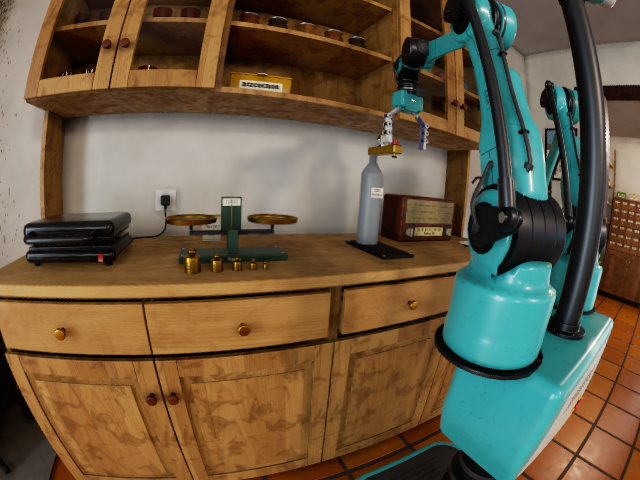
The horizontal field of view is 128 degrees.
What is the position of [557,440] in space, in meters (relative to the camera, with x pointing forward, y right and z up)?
(0.848, 1.219, -1.029)

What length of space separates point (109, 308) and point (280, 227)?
0.780 meters

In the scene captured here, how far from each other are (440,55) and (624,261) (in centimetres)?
455.6

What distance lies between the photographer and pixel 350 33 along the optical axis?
1.116 meters

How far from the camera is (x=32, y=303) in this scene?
0.419 meters

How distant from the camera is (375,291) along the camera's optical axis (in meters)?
0.779

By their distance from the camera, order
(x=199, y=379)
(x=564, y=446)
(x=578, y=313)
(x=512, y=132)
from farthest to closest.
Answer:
(x=564, y=446) → (x=199, y=379) → (x=578, y=313) → (x=512, y=132)

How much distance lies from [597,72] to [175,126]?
123.2 centimetres

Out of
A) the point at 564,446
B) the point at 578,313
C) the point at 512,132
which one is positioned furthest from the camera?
the point at 564,446

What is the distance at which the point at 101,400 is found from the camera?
0.522 m

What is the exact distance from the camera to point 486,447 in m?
0.299

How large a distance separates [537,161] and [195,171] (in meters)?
1.064

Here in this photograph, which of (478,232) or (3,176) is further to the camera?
(3,176)

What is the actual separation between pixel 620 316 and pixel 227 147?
4.418 meters

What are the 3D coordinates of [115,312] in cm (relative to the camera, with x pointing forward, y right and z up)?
(51.5, -45.7, -16.2)

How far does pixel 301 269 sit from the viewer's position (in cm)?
72.5

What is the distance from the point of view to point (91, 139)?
810 millimetres

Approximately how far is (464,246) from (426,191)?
1.384 ft

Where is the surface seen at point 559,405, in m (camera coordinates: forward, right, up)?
(0.221, 0.292, -0.202)

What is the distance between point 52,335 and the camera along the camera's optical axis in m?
0.449

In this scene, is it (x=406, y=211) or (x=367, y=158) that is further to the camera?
(x=367, y=158)

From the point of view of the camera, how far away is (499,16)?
0.284 metres

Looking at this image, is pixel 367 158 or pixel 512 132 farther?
pixel 367 158
